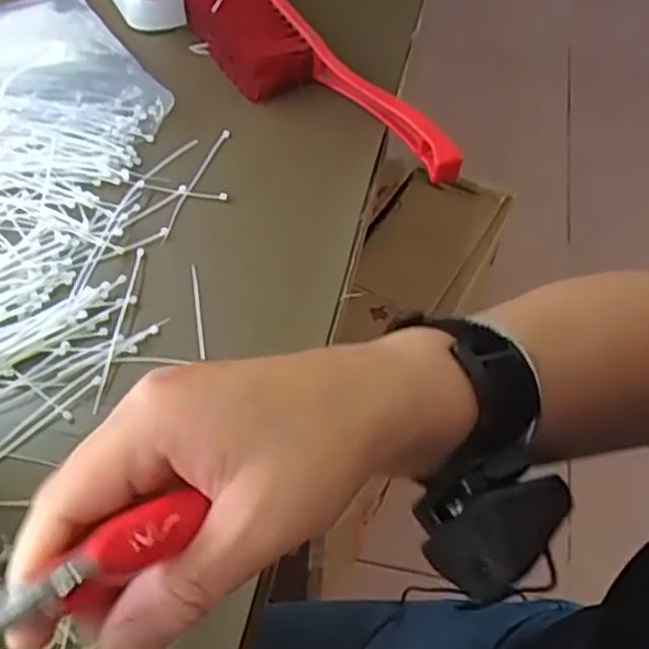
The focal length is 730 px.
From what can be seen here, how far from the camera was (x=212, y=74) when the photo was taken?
1.973 ft

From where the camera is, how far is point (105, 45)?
1.863 ft

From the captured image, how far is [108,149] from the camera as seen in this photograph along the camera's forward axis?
513 mm

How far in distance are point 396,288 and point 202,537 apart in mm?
1007

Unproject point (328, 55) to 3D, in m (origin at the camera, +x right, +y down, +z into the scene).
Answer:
(0.003, -0.200, 0.542)

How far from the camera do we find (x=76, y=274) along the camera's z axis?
447 mm

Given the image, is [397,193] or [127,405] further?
[397,193]

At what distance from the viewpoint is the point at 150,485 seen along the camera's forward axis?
8.17 inches

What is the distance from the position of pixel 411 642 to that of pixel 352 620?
0.055m

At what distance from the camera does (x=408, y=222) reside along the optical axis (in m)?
1.103

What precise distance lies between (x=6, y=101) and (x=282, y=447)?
0.446 meters

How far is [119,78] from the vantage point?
0.550 metres

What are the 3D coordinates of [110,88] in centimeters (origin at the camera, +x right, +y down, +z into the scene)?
(-16.2, -17.8, 54.8)

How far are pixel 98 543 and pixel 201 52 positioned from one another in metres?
0.499

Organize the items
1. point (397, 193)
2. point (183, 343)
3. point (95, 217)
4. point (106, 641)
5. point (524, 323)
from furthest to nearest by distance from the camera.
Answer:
point (397, 193) > point (95, 217) > point (183, 343) > point (524, 323) > point (106, 641)

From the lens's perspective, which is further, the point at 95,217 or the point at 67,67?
the point at 67,67

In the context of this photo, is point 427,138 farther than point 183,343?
Yes

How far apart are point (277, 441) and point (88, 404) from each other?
0.716 ft

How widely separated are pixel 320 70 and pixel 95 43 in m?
0.180

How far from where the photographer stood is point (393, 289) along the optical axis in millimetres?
1193

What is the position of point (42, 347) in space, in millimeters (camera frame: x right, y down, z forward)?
(-160, 13, 410)

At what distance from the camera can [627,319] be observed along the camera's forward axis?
320 mm

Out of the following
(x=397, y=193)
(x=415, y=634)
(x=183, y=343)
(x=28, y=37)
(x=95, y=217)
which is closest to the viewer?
(x=183, y=343)
